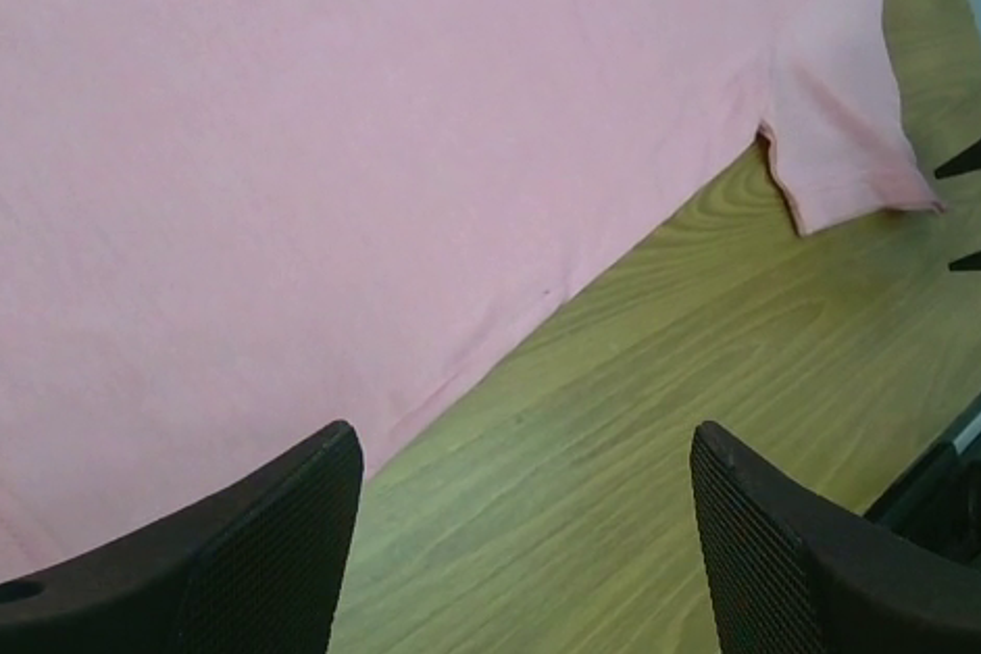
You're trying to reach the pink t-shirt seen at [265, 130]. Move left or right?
left
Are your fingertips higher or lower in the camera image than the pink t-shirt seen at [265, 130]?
lower
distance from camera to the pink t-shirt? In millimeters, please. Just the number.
259
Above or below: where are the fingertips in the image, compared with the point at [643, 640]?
above
